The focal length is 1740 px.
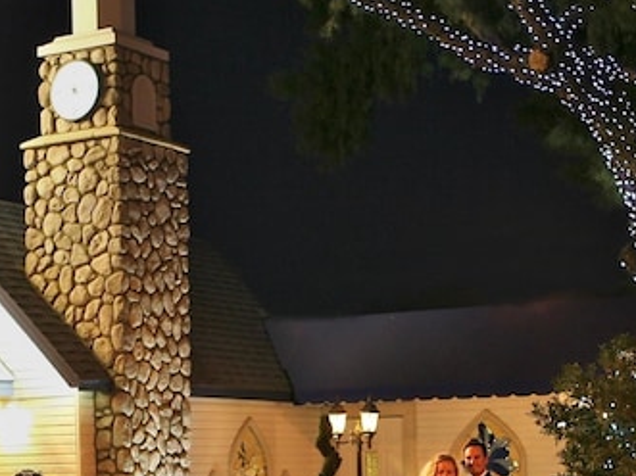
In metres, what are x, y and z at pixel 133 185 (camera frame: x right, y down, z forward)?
(-1.98, -0.57, 18.72)

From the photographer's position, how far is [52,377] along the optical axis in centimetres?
1822

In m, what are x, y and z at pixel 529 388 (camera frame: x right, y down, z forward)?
(2.63, 1.88, 21.62)

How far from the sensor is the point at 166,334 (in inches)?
756

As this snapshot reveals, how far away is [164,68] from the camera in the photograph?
19.6m

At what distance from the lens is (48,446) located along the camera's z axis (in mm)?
18278

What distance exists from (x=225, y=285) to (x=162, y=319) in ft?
14.7

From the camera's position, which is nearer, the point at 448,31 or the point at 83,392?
the point at 83,392

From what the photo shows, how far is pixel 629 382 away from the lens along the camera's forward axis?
49.4 ft

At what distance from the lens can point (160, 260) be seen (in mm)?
19122

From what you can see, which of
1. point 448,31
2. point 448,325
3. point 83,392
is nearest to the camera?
point 83,392

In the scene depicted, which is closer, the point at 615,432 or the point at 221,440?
the point at 615,432

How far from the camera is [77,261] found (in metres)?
18.8

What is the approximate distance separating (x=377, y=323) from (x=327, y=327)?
2.26 ft

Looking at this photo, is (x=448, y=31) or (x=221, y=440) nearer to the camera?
(x=221, y=440)

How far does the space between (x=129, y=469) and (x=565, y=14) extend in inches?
660

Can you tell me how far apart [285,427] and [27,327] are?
17.4 ft

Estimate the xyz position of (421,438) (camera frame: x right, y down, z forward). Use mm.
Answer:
(1364, 2640, 22823)

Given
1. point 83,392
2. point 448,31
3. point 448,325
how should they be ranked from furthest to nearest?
point 448,31, point 448,325, point 83,392

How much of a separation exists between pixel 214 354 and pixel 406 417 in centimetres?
295

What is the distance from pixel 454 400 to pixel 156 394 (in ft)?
16.5

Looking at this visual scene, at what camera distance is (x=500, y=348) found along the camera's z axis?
22.4m

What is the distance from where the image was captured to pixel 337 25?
36047 mm
